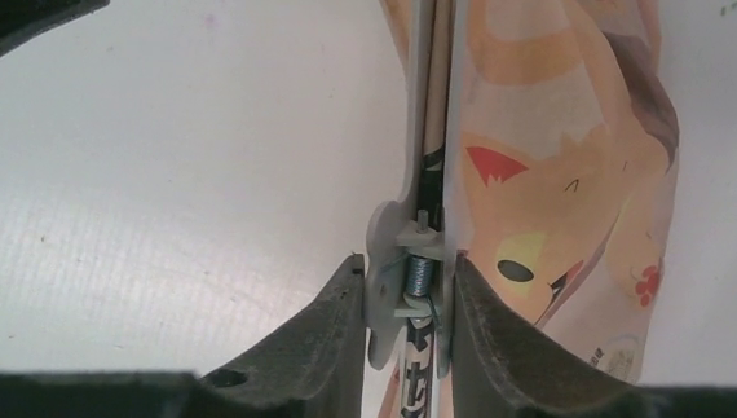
Operator: How much farther than point column 351, row 276 is point column 341, row 62 from the camera, in cm? Use a full sentence.
Robot: The range offset of point column 341, row 62 beyond point column 351, row 276 is 14.4 cm.
Operator: How far off is point column 450, row 324 from whoever took this picture, in cm? Use a full sentence.
Robot: Measured from the camera, point column 450, row 324 is 13.5 cm away.
Operator: Of point column 529, row 166 and point column 413, row 319, which has the smaller depth? Use a full sentence.
Robot: Of point column 529, row 166 and point column 413, row 319, the lower depth value goes to point column 413, row 319.
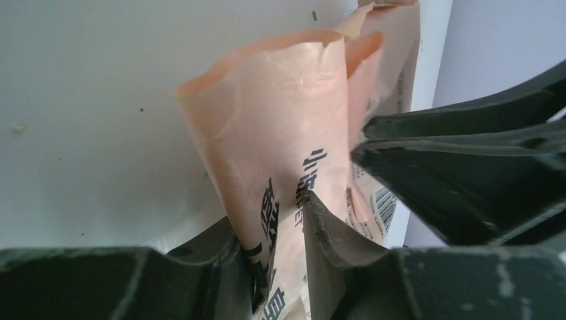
Operator: How much farther than point column 159, row 191 is point column 397, row 134 from the camera, in cm? Use a full sentence.
Robot: The range offset of point column 397, row 134 beyond point column 159, row 191 is 6.3 cm.
Operator: How far off is point column 157, row 31 from whoever took this picture, in cm? Use a full sentence.
Robot: Measured from the camera, point column 157, row 31 is 10.5 cm away.
Operator: Of point column 499, row 237 and point column 495, row 131, which has the smaller depth? Use a full sentence.
Robot: Of point column 499, row 237 and point column 495, row 131, the lower depth value goes to point column 499, row 237.
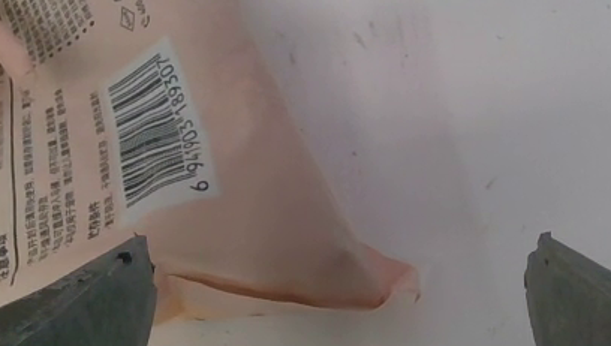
Operator: How much farther than point column 559, row 303 is point column 150, row 36 from the camera, in cm? Use a full sentence.
Robot: The range offset of point column 150, row 36 beyond point column 559, row 303 is 11.0 cm.
Operator: How far off is point column 557, row 295 from whoever took this picture, in cm? Use a full sentence.
Robot: Measured from the camera, point column 557, row 295 is 12.5 cm away.
